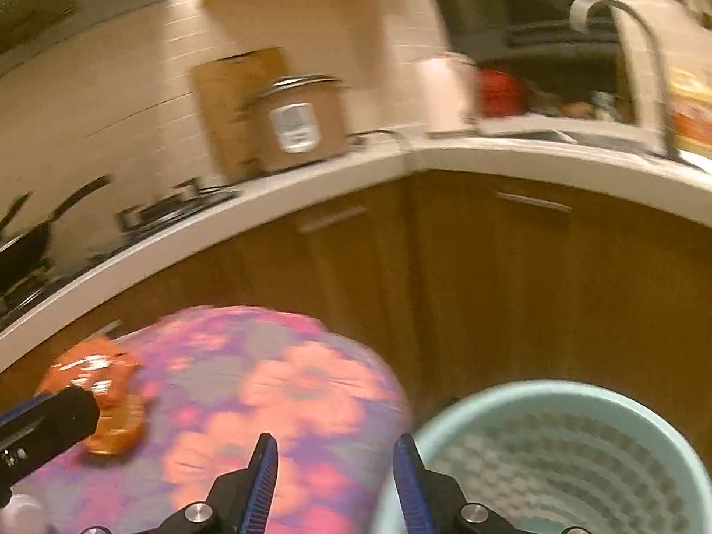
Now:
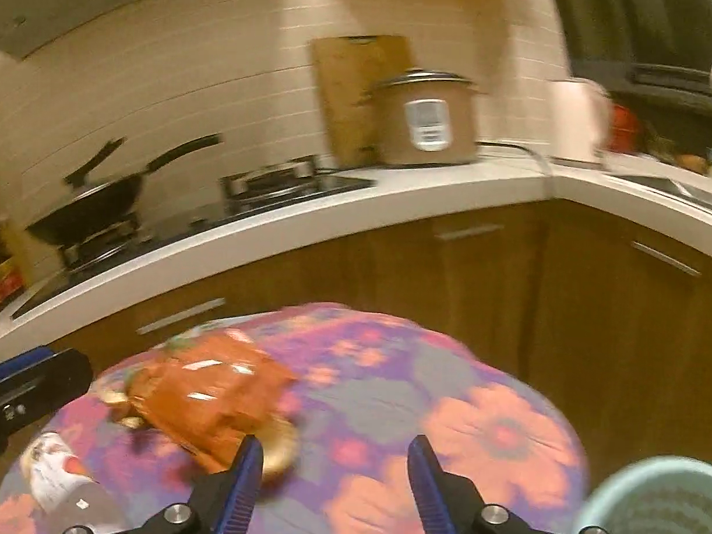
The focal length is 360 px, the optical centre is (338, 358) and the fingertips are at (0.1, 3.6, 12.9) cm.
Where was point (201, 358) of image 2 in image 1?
[72, 360]
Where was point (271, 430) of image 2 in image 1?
[125, 408]
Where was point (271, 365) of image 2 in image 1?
[124, 357]
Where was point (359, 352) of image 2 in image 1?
[208, 340]
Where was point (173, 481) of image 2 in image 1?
[75, 466]
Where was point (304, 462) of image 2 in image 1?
[155, 430]
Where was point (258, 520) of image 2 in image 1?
[121, 477]
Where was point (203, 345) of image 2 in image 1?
[75, 352]
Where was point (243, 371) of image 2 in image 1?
[101, 365]
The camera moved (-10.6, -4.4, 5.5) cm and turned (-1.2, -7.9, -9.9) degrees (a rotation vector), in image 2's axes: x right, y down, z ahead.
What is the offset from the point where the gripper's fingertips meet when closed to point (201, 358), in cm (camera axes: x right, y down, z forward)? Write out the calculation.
In image 1: (72, 360)
Lens distortion: too large to triangulate
Estimated depth ≈ 24.2 cm
Right of the camera ≈ -9.7 cm
Down from the camera ≈ 0.0 cm
Offset = (right, down, depth) − fingertips = (-9.7, 0.0, 24.2) − (0.1, 3.6, 12.9) = (-9.8, -3.6, 11.3) cm
Would the fingertips close on that exact spot? no
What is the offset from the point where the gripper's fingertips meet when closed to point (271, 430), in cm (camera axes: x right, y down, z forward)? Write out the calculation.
In image 1: (125, 408)
Lens distortion: too large to triangulate
Estimated depth ≈ 24.7 cm
Right of the camera = (x − centre x) × depth / focal length = (271 − 338) × 24.7 / 360 = -4.6 cm
Down from the camera = (y − centre y) × depth / focal length = (430 − 358) × 24.7 / 360 = 4.9 cm
Offset = (right, down, depth) − fingertips = (-4.6, 4.9, 24.7) − (0.1, 3.6, 12.9) = (-4.7, 1.3, 11.8) cm
Would the fingertips close on that exact spot? no
